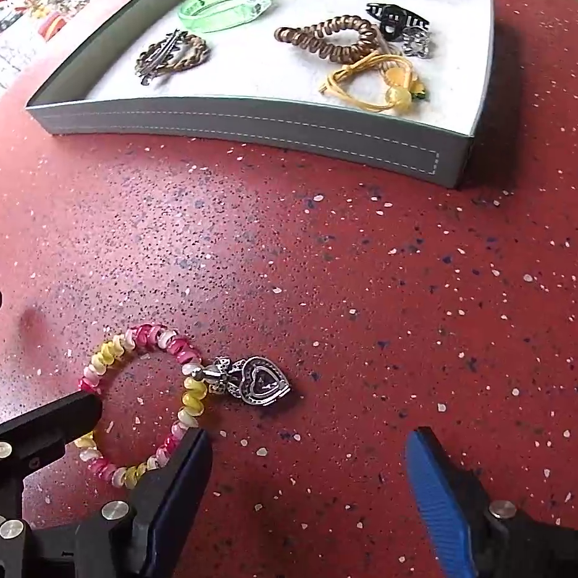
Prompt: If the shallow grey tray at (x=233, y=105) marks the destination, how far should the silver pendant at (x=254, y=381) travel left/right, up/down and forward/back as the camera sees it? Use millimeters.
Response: left 14 millimeters, up 122 millimeters, forward 5 millimeters

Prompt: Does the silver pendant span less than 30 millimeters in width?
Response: yep

